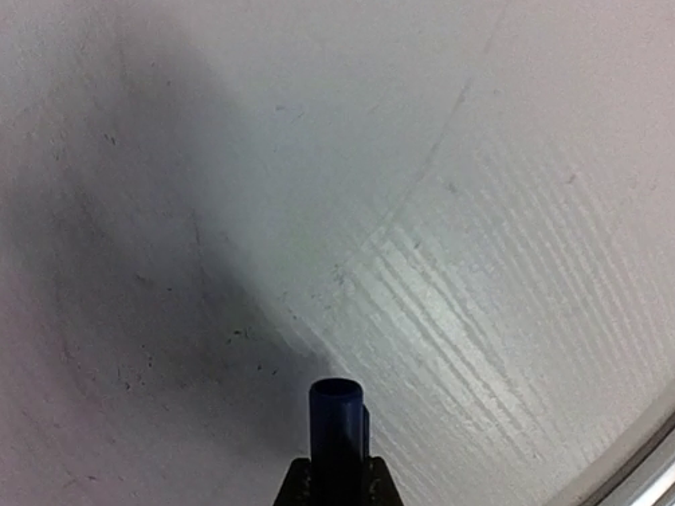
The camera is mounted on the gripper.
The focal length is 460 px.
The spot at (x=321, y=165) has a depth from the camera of one hundred seven millimetres.
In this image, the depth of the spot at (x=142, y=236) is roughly one hundred five millimetres.
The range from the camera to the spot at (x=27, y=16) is ninety-eight millimetres.
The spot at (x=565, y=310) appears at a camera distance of one hundred fifteen millimetres.
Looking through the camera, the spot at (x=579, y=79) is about one hundred twelve millimetres away.
